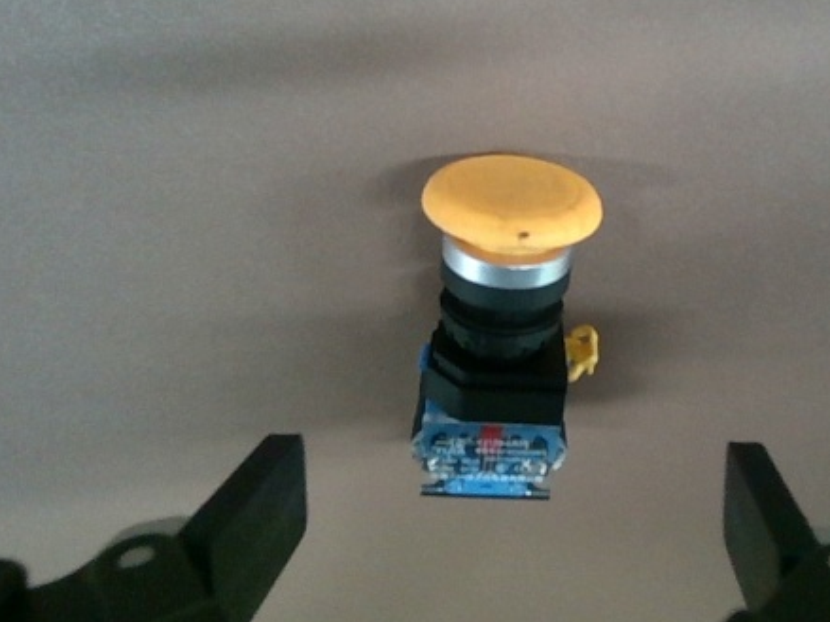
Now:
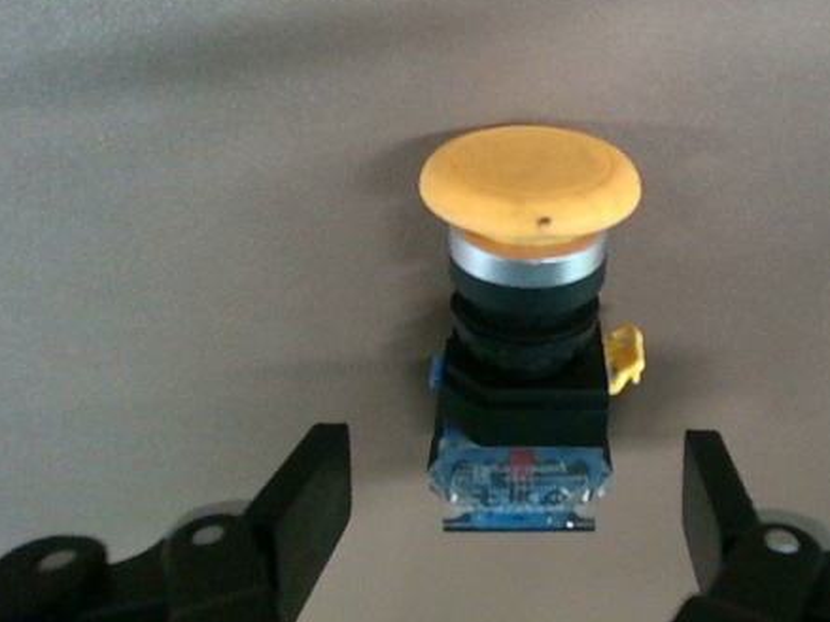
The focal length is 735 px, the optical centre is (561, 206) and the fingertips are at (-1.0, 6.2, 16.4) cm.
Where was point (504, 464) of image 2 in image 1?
[476, 437]
